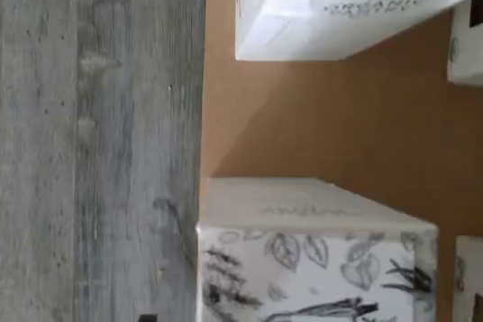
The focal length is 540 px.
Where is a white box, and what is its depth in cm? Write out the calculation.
Pixel: (305, 250)
Edges: (199, 249), (435, 249)
Size in the image = 435 - 199 = 236 px
Real size: about 6.1 cm
Depth = focal length * real size / size in the image = 540 * 6.1 / 236 = 14.0 cm
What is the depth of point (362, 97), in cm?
32.5
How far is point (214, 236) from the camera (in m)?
0.143
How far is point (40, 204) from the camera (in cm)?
39.6
